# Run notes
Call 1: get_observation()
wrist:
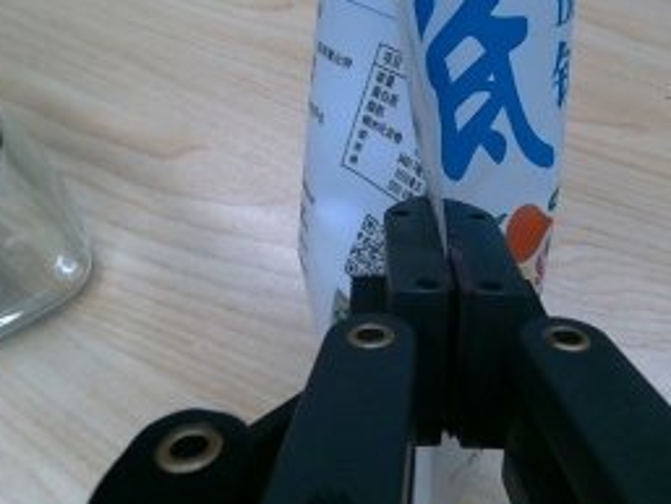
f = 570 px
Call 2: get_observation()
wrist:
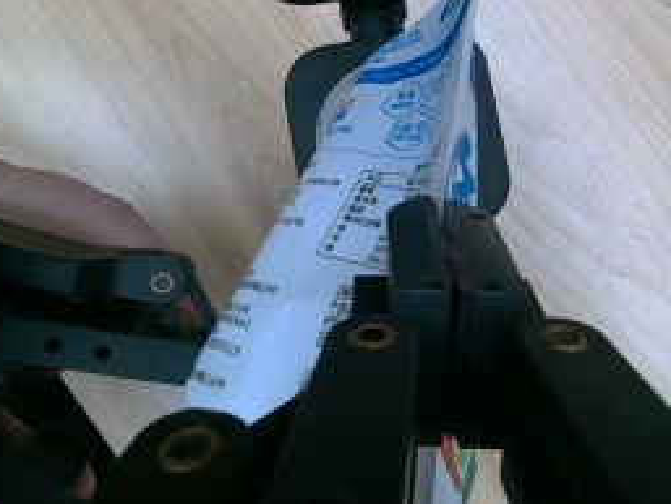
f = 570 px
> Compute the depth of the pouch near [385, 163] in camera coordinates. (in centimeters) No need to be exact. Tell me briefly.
15 centimetres.
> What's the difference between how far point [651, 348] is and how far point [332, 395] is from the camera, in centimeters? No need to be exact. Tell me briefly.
Roughly 21 centimetres farther from the camera.
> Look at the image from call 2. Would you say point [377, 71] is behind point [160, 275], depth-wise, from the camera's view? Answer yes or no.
Yes
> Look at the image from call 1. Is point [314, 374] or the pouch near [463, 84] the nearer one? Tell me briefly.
Closer: point [314, 374]
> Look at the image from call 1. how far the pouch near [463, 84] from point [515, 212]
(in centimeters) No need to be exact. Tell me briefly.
About 4 centimetres, straight-line.
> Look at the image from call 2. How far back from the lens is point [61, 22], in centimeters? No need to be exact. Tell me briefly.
Maybe 29 centimetres.
